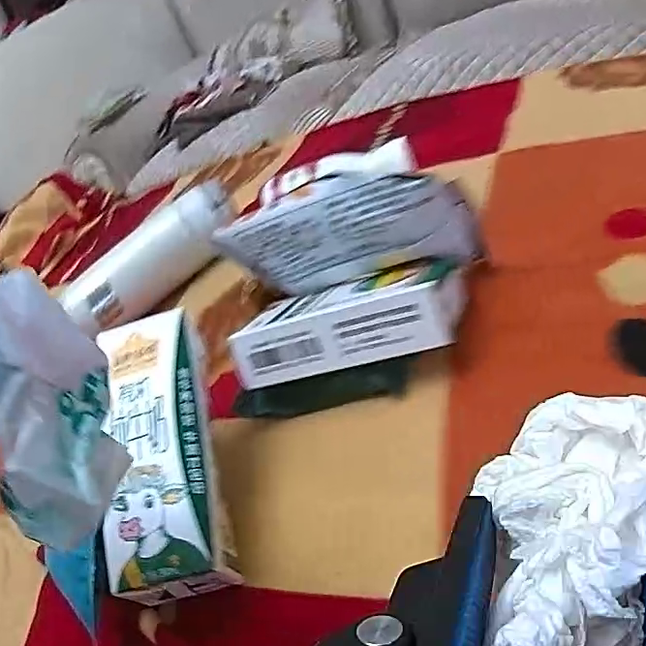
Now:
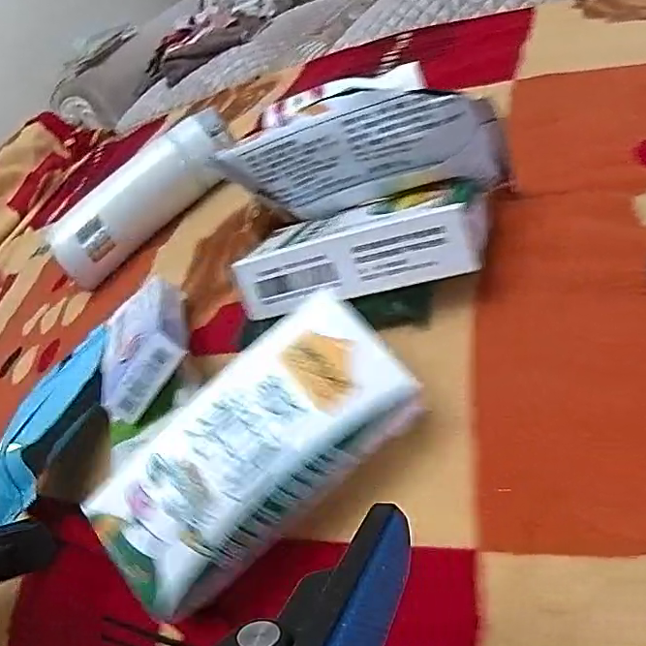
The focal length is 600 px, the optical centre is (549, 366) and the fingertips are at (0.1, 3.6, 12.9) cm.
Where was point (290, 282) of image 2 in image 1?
[279, 354]
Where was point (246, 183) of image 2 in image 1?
[240, 260]
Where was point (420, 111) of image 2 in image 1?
[395, 195]
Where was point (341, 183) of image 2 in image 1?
[326, 262]
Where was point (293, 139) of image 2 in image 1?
[281, 222]
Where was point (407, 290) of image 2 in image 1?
[383, 363]
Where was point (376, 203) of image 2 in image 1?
[359, 280]
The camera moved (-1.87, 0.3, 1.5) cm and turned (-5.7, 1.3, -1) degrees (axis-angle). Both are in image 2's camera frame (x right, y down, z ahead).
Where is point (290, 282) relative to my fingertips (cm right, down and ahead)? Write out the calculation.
In image 1: (279, 354)
Lens distortion: significant, but it mostly cancels in the depth
Corrected for the turn = (279, 354) rotated by (5.7, -1.3, 1) degrees = (261, 289)
Parallax in x = 261 - 290 = -29 px
Pixels from centre = 261 - 549 = -288 px
Depth = (focal length * move right - pixels from centre * move ahead) / parallax = (600 * (-1.87) - (-288) * 1.5) / (-29) = (-1122 - (-432)) / (-29) = -690 / (-29) = 23.8 cm
Right of the camera: about -11.1 cm
Down from the camera: about -3.6 cm
From the fingertips = (right, down, depth) - fingertips = (-11.1, -3.6, 23.8) - (0.1, 3.6, 12.9) = (-11.2, -7.2, 10.9) cm
Would closing now pinch that exact spot? no
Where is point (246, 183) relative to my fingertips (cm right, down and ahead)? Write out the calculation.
In image 1: (240, 260)
Lens distortion: too large to triangulate
Estimated depth: about 24.3 cm
Right of the camera: about -14.1 cm
Down from the camera: about -8.5 cm
From the fingertips = (right, down, depth) - fingertips = (-14.1, -8.5, 24.3) - (0.1, 3.6, 12.9) = (-14.2, -12.1, 11.4) cm
Would closing now pinch that exact spot? no
